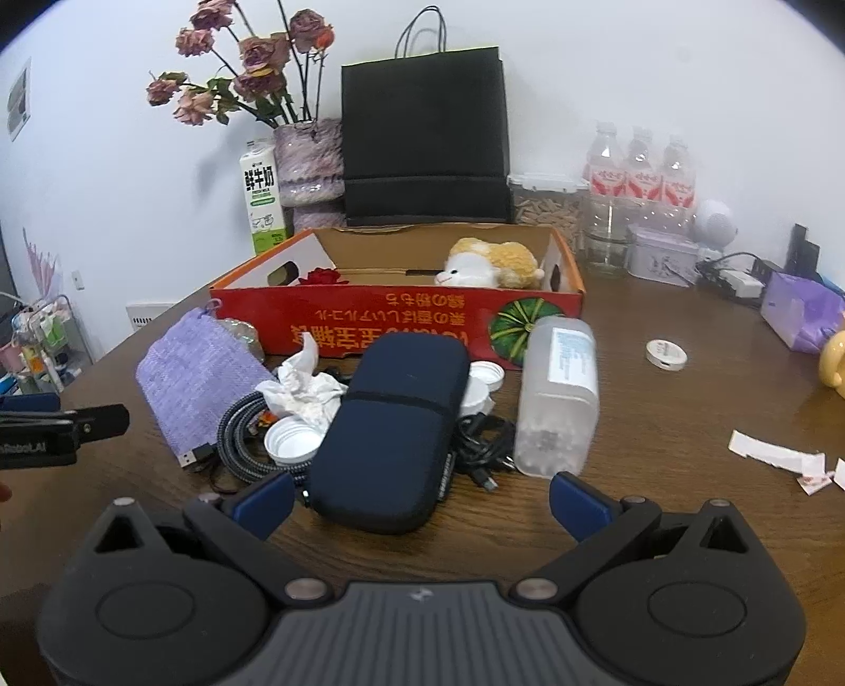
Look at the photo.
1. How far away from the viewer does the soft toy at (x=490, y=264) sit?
Roughly 15.5 in from the viewpoint.
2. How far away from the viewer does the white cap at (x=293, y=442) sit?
Roughly 9.3 in from the viewpoint.
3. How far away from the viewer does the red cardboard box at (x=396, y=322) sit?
Roughly 12.1 in from the viewpoint.
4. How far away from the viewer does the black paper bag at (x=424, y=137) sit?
Roughly 19.6 in from the viewpoint.
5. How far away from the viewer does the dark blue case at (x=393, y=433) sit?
Roughly 8.3 in from the viewpoint.
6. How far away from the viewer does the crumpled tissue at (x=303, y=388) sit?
Roughly 9.5 in from the viewpoint.
